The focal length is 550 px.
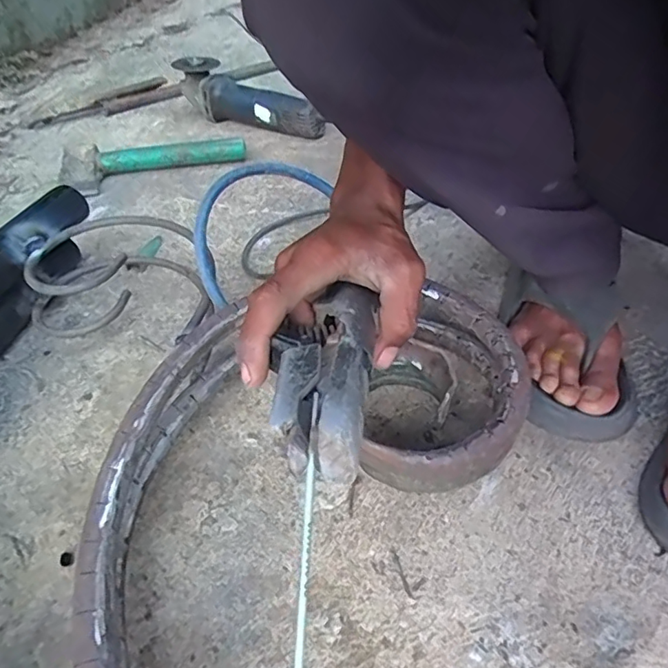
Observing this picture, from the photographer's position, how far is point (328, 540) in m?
0.38

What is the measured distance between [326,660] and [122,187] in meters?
0.69

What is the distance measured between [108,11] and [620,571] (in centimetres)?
194.6

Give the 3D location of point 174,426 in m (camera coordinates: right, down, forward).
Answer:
(-0.121, 0.070, 0.414)

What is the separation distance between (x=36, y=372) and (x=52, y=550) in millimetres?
192

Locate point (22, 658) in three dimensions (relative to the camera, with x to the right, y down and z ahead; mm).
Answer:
(-187, 195, 329)

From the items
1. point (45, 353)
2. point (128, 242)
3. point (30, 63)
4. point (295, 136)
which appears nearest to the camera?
point (45, 353)

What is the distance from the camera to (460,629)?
0.33 meters

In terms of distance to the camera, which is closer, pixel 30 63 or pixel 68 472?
pixel 68 472

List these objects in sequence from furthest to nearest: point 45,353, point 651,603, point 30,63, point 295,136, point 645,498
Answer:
point 30,63 → point 295,136 → point 45,353 → point 645,498 → point 651,603

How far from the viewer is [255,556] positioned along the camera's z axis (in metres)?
0.37

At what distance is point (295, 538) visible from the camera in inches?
14.87

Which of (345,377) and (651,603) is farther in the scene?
(651,603)

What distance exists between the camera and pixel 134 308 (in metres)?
0.58

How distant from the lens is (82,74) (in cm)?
121.9

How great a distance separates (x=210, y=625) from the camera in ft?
1.11

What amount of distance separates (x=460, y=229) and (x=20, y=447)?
0.52 m

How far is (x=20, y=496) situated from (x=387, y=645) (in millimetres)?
287

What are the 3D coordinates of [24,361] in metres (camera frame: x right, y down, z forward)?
(-0.294, 0.026, 0.520)

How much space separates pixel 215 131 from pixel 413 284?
2.473 feet

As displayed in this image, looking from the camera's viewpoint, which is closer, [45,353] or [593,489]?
[593,489]

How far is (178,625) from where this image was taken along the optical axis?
339 millimetres

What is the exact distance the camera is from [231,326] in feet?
1.43
